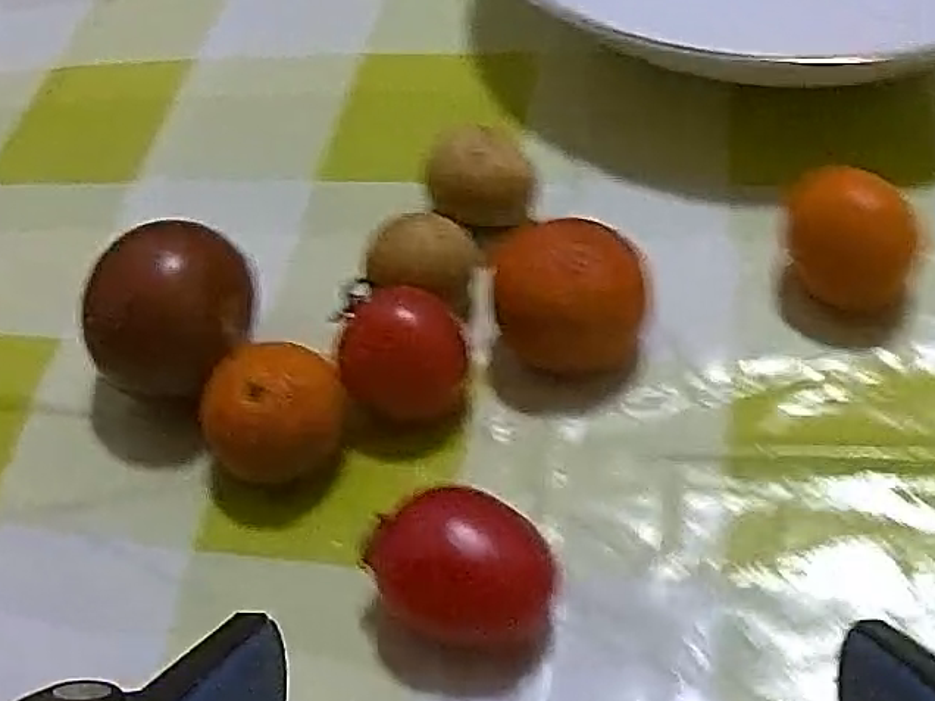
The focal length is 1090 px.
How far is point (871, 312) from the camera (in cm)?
24.7
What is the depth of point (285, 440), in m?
0.218
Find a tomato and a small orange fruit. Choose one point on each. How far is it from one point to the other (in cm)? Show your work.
Tomato: at (463, 572), depth ≈ 19.2 cm
Small orange fruit: at (569, 281), depth ≈ 22.7 cm
Offset across the image ≈ 5.8 cm
Depth offset = 22.7 - 19.2 = 3.5 cm
Straight-line distance = √(offset across the image² + depth offset²) = √(5.8² + 3.5²) = 6.8 cm
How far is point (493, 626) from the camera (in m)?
0.193
